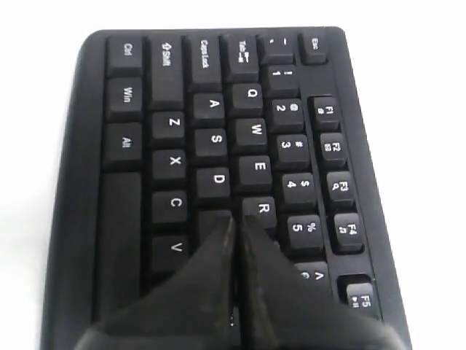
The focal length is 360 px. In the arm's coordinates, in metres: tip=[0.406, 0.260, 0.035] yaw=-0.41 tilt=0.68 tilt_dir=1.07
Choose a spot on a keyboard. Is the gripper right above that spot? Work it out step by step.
Keyboard: at (194, 127)
Where the gripper would land: (229, 264)
Error right in the image ≈ -0.017 m
Error up in the image ≈ 0.061 m
Image right, in the arm's axes = (cos(yaw), sin(yaw)) = (cos(-0.41), sin(-0.41)) = (0.917, -0.399)
Image up, in the arm's axes = (-sin(yaw), cos(yaw)) = (0.399, 0.917)
Move = error right * image right + error up * image up = -0.017 * (0.917, -0.399) + 0.061 * (0.399, 0.917) = (0.009, 0.063) m
Target = tip + move = (0.406, 0.260) + (0.009, 0.063) = (0.415, 0.323) m
Distance to move = sqrt(0.009^2 + 0.063^2) = 0.064 m
Lined up (within 0.02 m)? 0.064 >= 0.02, so no
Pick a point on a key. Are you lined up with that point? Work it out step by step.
Key: at (121, 138)
Where the gripper would land: (229, 264)
Error right in the image ≈ -0.050 m
Error up in the image ≈ 0.054 m
Image right, in the arm's axes = (cos(yaw), sin(yaw)) = (cos(-0.41), sin(-0.41)) = (0.917, -0.399)
Image up, in the arm's axes = (-sin(yaw), cos(yaw)) = (0.399, 0.917)
Move = error right * image right + error up * image up = -0.050 * (0.917, -0.399) + 0.054 * (0.399, 0.917) = (-0.024, 0.069) m
Target = tip + move = (0.406, 0.260) + (-0.024, 0.069) = (0.382, 0.329) m
Distance to move = sqrt((-0.024)^2 + 0.069^2) = 0.073 m
Lined up (within 0.02 m)? 0.073 >= 0.02, so no
